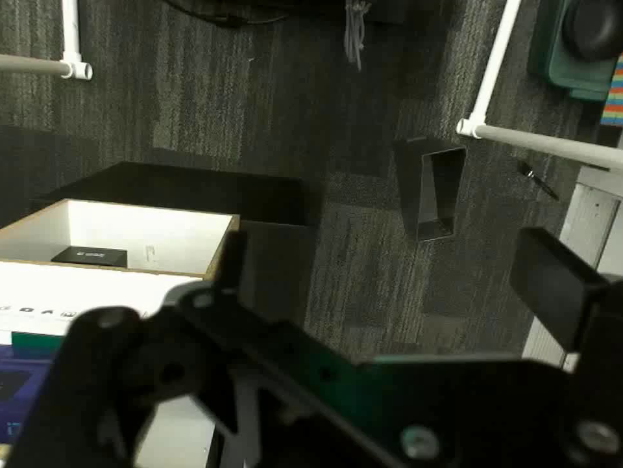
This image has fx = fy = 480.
**Question:** distance camera the cabinet at (148, 230)
[A] 0.8 m [B] 1.5 m
**Answer:** [A] 0.8 m

**Question:** i need the depth for point (10, 21)
[A] 3.4 m [B] 6.1 m [C] 1.1 m [D] 1.9 m
**Answer:** [C] 1.1 m

**Question:** Looking at this photo, what's the depth of point (147, 125)?
[A] 1.2 m [B] 0.4 m [C] 0.7 m
**Answer:** [A] 1.2 m

**Question:** Work out how far point (186, 82) is from the camera's viewpoint.
[A] 1.2 m [B] 2.2 m
**Answer:** [A] 1.2 m

**Question:** From this vantage point, how far off is point (339, 228)?
[A] 1.9 m [B] 2.8 m [C] 1.3 m [D] 0.8 m
**Answer:** [C] 1.3 m

**Question:** I'm wondering how far point (147, 125) is from the cabinet at (148, 230).
[A] 1.0 m [B] 0.5 m [C] 2.1 m
**Answer:** [B] 0.5 m

**Question:** From where this photo was taken, how far away is point (351, 231)?
[A] 2.0 m [B] 1.3 m [C] 0.8 m [D] 3.2 m
**Answer:** [B] 1.3 m

